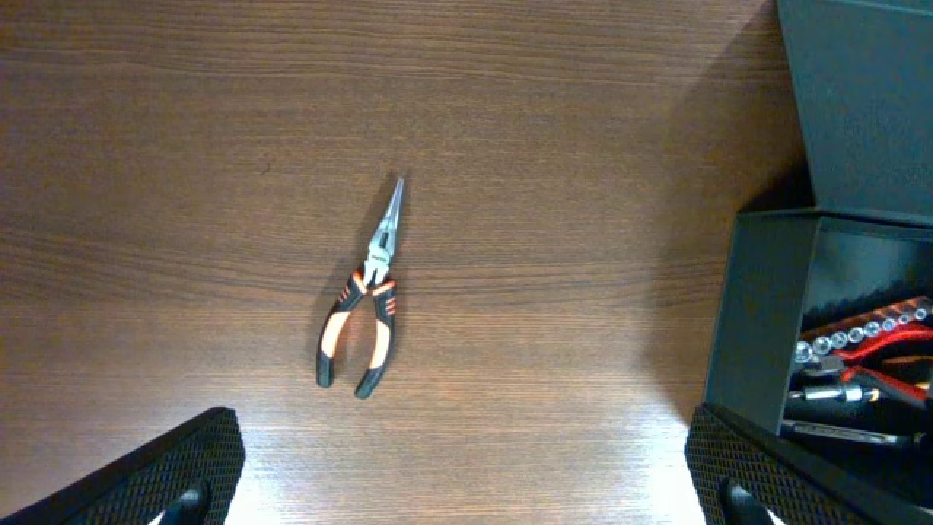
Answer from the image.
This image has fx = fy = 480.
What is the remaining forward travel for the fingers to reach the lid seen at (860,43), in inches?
Roughly 11.9 in
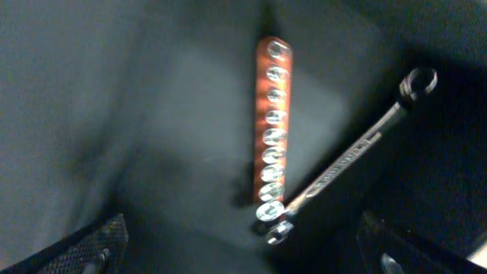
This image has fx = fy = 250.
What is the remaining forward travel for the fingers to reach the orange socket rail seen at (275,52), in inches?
Roughly 3.1 in
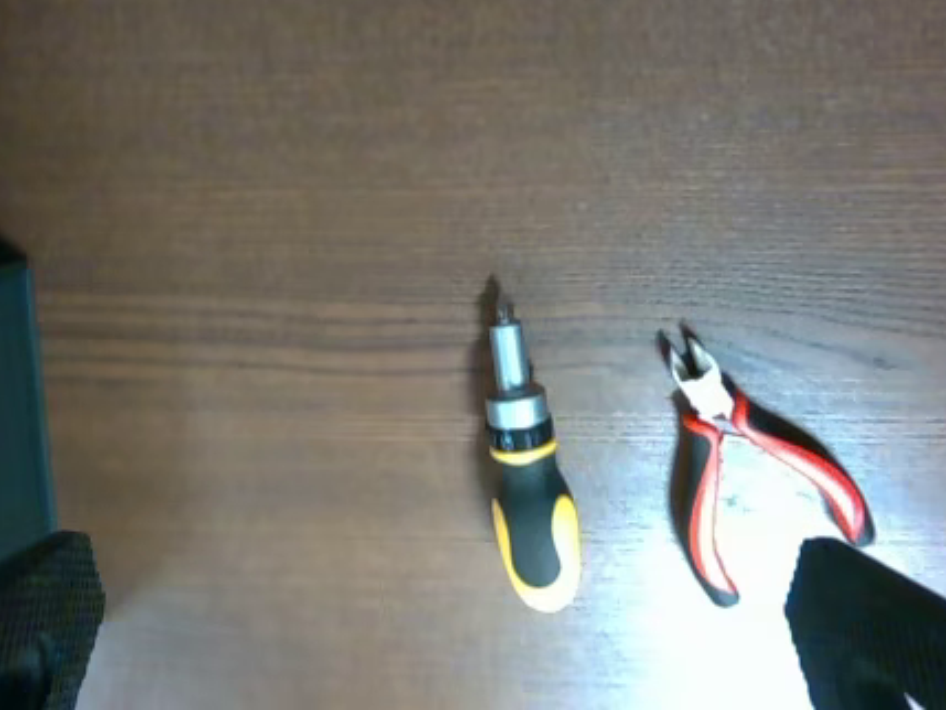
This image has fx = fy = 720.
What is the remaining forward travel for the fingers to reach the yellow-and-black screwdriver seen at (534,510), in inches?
Roughly 5.1 in
